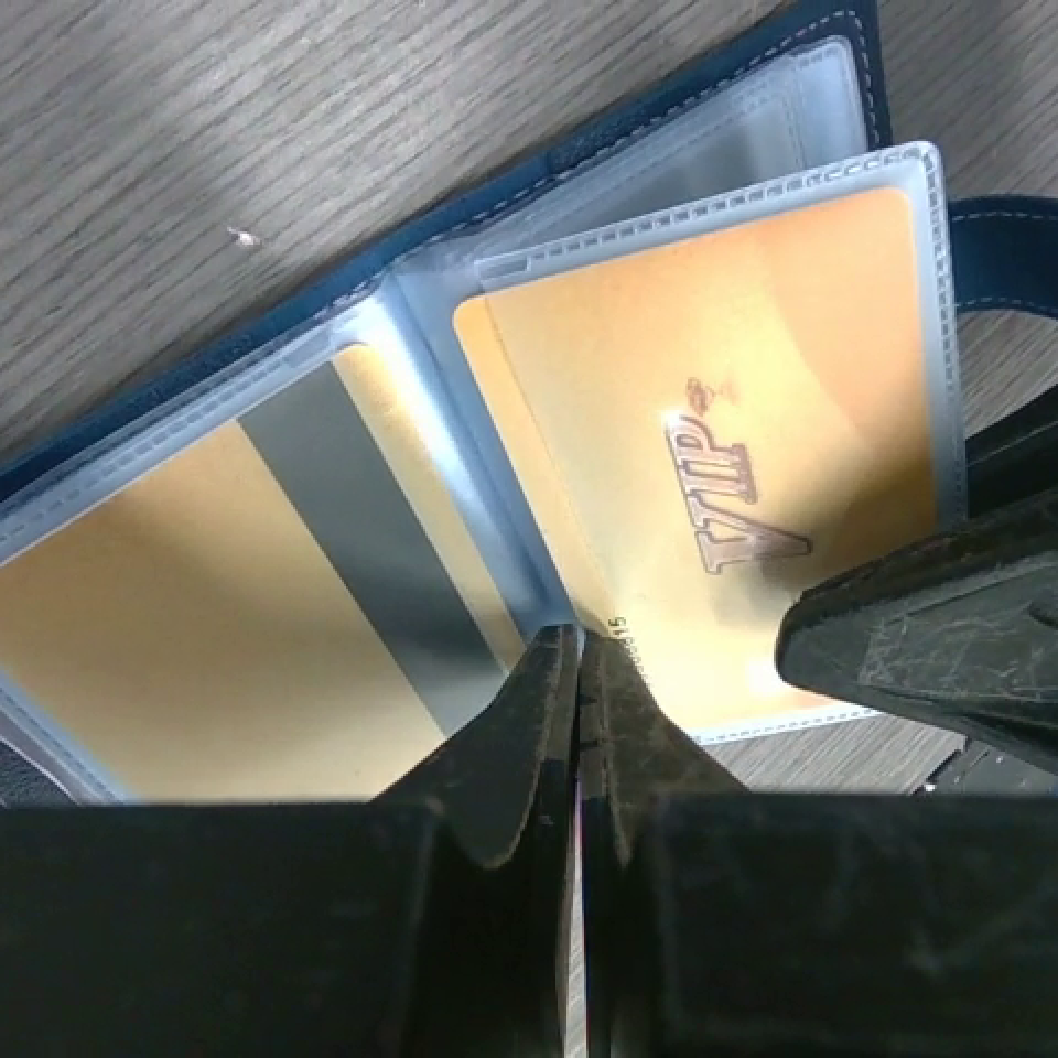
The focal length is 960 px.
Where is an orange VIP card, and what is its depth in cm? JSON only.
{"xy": [704, 380], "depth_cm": 11.9}
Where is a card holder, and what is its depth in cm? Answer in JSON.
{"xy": [774, 104], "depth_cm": 13.3}
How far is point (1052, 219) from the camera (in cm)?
15.3
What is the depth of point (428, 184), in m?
0.119
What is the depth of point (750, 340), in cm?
11.5
